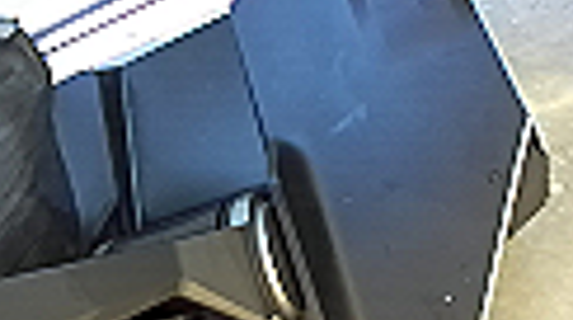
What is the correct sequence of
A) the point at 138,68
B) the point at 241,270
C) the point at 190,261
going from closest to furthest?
the point at 190,261
the point at 241,270
the point at 138,68

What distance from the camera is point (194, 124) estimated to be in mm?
504

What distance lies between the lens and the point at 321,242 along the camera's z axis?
1.272 ft

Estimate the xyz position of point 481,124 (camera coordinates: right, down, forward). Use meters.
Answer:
(0.170, -0.031, 0.383)

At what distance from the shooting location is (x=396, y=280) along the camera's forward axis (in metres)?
0.368

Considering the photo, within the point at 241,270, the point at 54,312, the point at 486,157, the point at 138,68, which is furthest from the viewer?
the point at 138,68

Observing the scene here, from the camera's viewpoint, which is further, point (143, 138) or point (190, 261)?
point (143, 138)

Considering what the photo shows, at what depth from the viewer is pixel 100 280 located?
0.189m

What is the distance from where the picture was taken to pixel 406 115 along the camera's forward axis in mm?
405

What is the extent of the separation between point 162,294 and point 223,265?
0.229ft

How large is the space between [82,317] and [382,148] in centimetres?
30.0

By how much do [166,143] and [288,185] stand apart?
0.188m

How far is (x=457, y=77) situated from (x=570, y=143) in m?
0.305

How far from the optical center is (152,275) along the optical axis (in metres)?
0.225

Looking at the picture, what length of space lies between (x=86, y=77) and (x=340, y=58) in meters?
0.338

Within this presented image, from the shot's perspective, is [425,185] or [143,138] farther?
[143,138]

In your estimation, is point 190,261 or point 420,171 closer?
point 190,261

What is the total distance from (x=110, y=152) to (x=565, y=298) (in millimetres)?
622

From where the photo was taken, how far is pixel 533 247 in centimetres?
59.0

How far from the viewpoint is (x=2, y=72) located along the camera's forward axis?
10.08 inches

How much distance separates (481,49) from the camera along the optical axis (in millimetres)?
396

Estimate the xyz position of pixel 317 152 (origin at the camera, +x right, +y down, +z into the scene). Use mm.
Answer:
(29, -7, 418)

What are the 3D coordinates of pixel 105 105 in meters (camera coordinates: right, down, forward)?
(-0.235, -0.070, 0.539)
